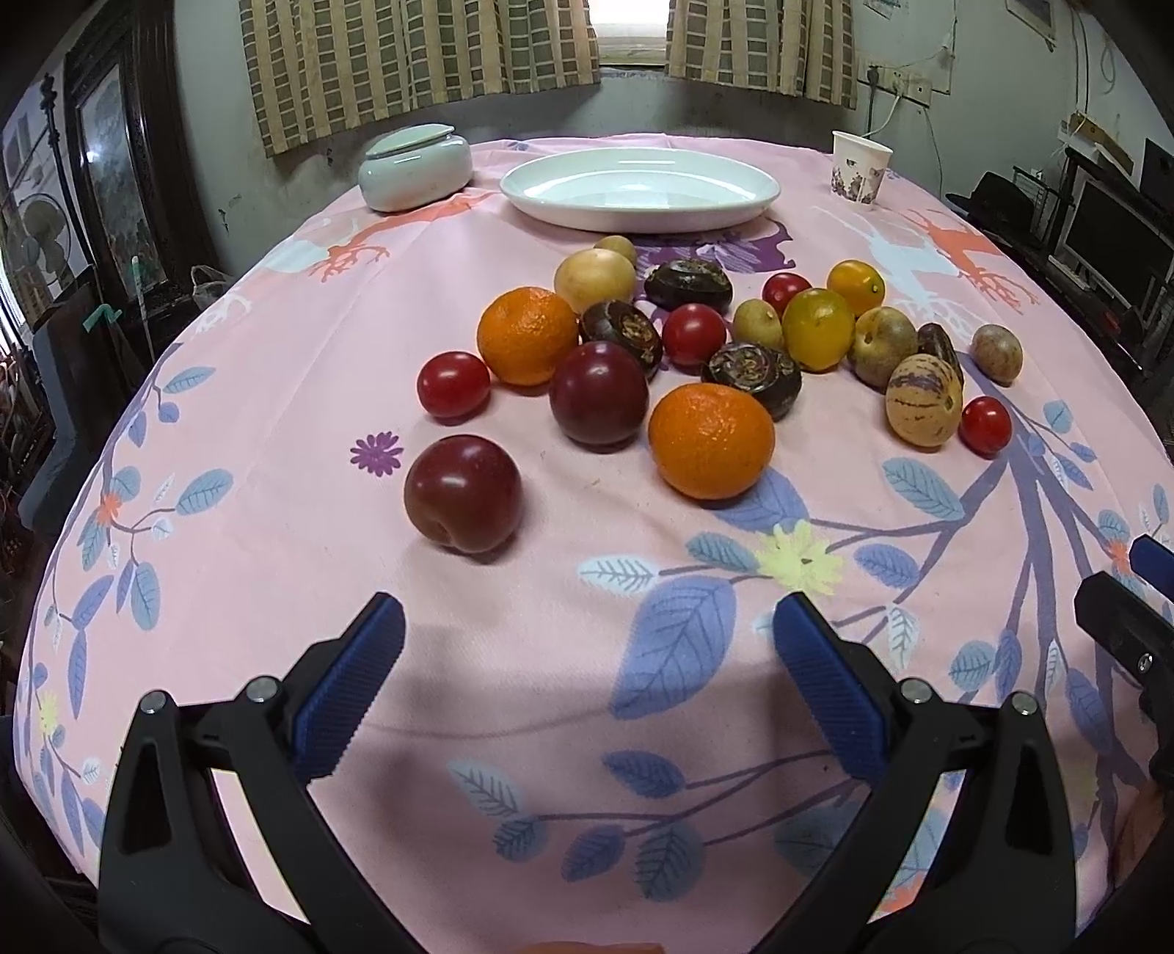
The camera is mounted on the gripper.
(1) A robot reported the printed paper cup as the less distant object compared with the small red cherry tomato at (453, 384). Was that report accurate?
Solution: No
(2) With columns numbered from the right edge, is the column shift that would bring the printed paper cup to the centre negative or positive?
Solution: Positive
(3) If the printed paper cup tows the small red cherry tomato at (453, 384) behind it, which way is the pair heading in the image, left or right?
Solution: Right
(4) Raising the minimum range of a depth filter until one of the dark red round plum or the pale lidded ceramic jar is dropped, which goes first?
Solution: The dark red round plum
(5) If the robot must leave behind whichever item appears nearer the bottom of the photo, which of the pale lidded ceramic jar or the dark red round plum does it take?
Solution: The pale lidded ceramic jar
